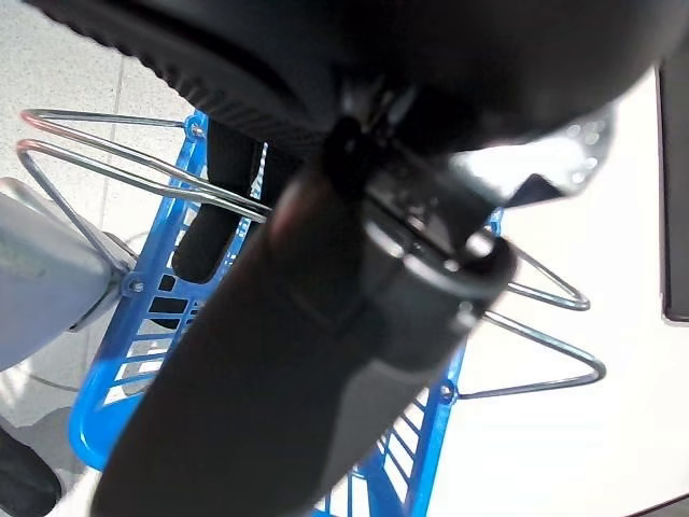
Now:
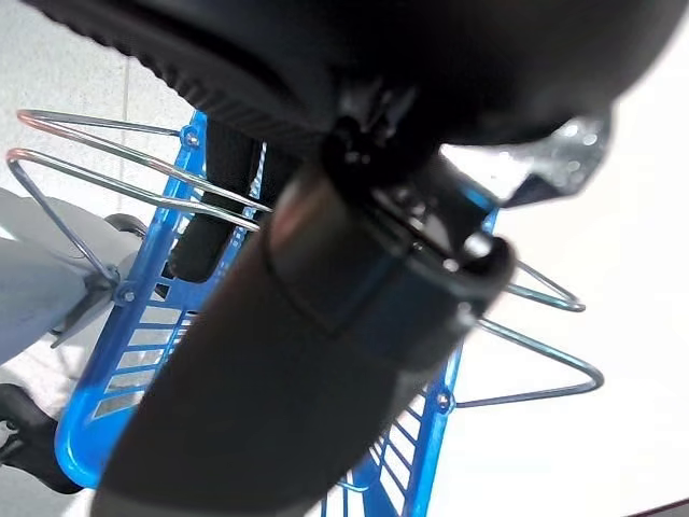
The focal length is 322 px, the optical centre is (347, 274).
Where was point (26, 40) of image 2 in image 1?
[18, 61]
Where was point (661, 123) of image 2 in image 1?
[612, 153]
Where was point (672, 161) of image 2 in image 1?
[623, 187]
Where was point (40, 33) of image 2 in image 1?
[32, 55]
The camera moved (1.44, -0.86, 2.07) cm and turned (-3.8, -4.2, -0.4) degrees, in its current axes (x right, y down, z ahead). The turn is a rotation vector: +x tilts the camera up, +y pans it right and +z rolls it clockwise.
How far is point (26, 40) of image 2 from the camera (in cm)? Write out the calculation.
Same point in image 1: (18, 61)
Lens distortion: too large to triangulate
Estimated depth ~ 41.7 cm
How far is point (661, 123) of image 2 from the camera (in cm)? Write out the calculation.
Same point in image 1: (612, 153)
Lens distortion: small
With the camera's turn undone = (612, 153) rotated by (3.8, 4.2, 0.4) degrees = (664, 121)
Parallax in x = 664 - 661 = 3 px, too small to triangulate
Estimated depth ~ 80.4 cm
